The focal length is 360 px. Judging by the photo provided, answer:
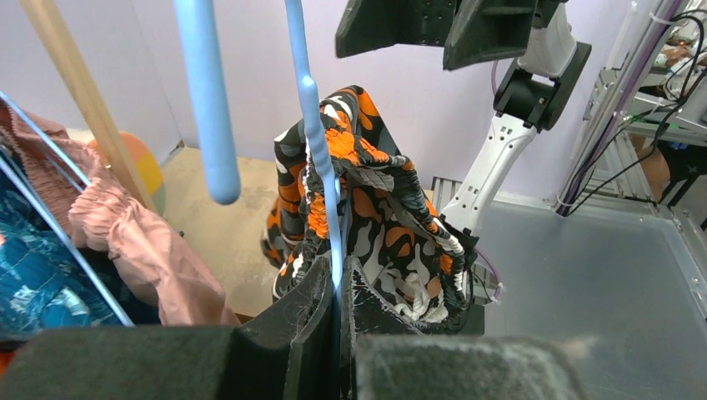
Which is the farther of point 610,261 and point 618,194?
point 618,194

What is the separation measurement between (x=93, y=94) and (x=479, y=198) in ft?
1.69

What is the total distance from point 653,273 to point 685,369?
20.0cm

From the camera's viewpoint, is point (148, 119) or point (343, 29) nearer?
point (343, 29)

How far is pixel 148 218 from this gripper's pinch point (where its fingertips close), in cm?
20.6

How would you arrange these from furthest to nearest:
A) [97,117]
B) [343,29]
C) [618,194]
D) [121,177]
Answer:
[618,194] → [121,177] → [97,117] → [343,29]

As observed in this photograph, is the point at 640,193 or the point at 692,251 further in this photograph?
the point at 640,193

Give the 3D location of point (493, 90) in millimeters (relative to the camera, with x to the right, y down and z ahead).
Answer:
(284, -237, 749)

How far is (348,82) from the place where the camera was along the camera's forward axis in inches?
32.35

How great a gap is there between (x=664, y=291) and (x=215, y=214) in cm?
93.9

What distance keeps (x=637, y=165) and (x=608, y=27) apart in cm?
48.3

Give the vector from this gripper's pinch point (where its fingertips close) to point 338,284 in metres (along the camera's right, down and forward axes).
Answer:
(0.001, 0.000, -0.040)

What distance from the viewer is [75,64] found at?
34.1cm

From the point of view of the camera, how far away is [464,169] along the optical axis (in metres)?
0.90

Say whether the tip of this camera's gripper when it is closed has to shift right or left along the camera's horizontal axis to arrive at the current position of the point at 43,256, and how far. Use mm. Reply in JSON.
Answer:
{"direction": "left", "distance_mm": 202}

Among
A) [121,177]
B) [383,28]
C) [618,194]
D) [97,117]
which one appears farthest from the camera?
[618,194]

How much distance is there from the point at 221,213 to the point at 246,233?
95 millimetres

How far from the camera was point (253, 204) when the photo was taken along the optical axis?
84.6cm

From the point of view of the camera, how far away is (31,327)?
22.5 centimetres

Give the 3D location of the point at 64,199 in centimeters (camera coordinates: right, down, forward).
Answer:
(-32.0, -0.4, 38.5)

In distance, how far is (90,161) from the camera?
346mm

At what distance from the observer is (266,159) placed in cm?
100.6

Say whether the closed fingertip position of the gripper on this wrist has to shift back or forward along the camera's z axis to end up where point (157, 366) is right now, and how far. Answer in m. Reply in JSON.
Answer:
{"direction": "back", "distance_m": 0.117}

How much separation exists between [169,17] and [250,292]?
2.140 ft

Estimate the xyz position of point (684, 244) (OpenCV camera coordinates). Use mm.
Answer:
(705, 89, 766)

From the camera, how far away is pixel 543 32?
402 millimetres

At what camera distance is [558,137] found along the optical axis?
30.94 inches
